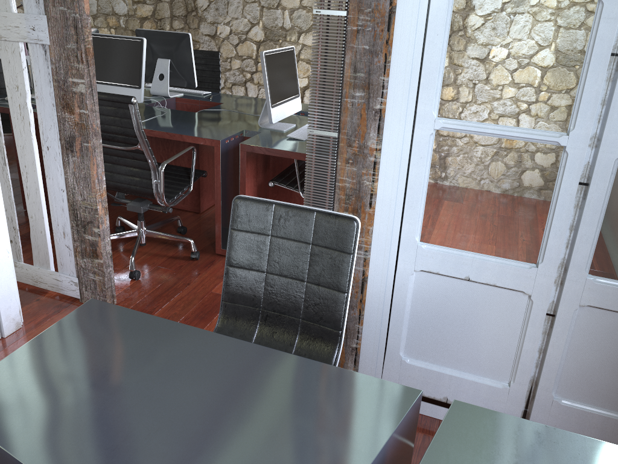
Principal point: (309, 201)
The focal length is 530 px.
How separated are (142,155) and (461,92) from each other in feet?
5.84

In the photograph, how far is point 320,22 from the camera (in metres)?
1.76

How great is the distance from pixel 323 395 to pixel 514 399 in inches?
41.2

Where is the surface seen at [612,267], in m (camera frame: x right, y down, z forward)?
(0.97, 0.21, 1.71)

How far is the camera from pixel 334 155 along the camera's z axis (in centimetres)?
190

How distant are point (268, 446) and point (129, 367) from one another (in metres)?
0.42

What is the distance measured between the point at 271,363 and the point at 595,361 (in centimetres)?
118

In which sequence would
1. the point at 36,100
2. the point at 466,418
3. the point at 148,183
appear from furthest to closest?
the point at 148,183
the point at 36,100
the point at 466,418

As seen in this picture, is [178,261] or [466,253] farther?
[178,261]

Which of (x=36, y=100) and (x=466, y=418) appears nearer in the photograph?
(x=466, y=418)

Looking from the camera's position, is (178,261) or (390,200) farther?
(178,261)

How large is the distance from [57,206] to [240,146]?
3.26 ft

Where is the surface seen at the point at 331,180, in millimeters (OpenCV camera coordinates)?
(82, -76, 1934)

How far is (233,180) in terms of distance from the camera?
10.8ft

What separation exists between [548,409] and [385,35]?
1.44 metres

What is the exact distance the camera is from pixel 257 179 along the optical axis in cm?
322

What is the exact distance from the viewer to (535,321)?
1843mm

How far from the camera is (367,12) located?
1696 millimetres

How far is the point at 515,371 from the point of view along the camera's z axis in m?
1.94

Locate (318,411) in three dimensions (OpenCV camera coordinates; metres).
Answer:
(0.02, 0.47, 1.21)

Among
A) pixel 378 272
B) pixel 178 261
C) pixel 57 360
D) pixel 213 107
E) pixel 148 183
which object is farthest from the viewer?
pixel 213 107

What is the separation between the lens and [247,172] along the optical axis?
3069 mm

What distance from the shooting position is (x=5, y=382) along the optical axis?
4.09 feet
